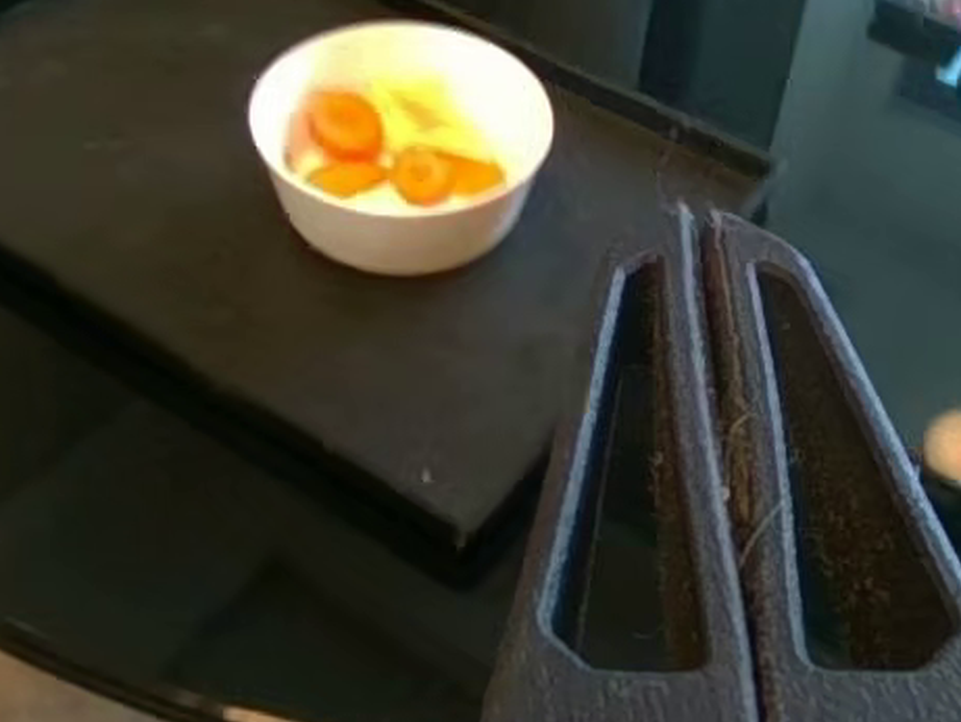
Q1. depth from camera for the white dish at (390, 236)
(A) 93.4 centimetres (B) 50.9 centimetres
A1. B

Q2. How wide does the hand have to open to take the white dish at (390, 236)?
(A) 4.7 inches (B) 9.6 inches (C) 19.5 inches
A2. A

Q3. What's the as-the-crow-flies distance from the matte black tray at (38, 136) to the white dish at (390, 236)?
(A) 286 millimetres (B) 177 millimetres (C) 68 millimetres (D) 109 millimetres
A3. B

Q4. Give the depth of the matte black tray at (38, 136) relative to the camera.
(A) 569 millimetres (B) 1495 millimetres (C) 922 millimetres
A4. A

